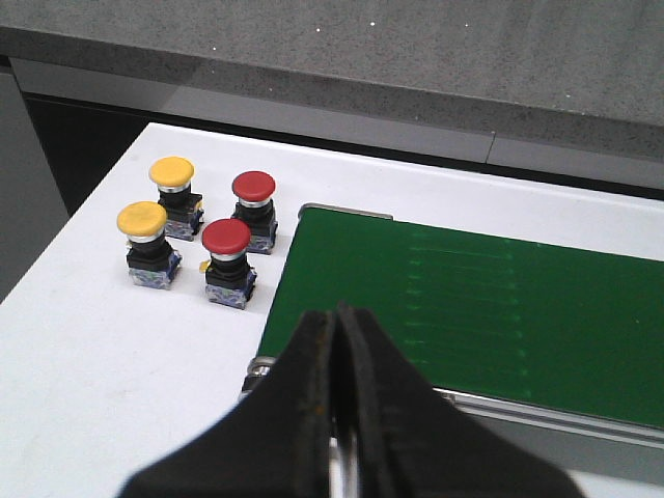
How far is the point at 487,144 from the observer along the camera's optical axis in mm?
585

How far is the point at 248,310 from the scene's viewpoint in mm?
442

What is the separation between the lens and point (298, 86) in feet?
1.873

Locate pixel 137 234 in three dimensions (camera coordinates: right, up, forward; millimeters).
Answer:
(-152, -5, 399)

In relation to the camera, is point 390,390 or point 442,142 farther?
point 442,142

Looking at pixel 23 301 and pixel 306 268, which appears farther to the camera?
pixel 23 301

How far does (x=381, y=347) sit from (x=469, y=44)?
61.9 cm

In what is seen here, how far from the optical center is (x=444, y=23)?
26.74 inches

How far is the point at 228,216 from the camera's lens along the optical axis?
526mm

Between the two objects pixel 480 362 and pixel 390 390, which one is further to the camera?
pixel 480 362

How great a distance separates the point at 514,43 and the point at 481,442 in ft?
2.213

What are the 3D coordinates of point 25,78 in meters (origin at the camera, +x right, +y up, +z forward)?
(-0.382, 0.186, 0.641)

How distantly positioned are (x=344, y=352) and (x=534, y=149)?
53.9 cm

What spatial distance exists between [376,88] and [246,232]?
0.799 feet

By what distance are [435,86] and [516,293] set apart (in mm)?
262

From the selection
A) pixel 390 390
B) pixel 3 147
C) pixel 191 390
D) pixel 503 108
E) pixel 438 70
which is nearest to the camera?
pixel 390 390

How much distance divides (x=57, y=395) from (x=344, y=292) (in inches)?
8.81

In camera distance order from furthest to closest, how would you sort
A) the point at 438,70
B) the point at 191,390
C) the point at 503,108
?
the point at 438,70 > the point at 503,108 > the point at 191,390

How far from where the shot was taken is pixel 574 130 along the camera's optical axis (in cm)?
54.4

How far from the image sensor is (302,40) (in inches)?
24.06

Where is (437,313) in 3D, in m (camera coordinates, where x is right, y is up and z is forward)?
(0.075, -0.062, 0.367)

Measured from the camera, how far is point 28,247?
888mm

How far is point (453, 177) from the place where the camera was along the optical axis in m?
0.596
